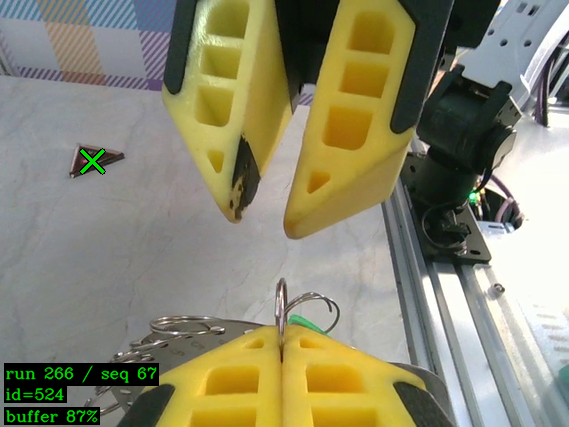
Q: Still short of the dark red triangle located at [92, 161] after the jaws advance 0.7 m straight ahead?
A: No.
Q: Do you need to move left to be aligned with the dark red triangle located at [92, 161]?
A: Yes.
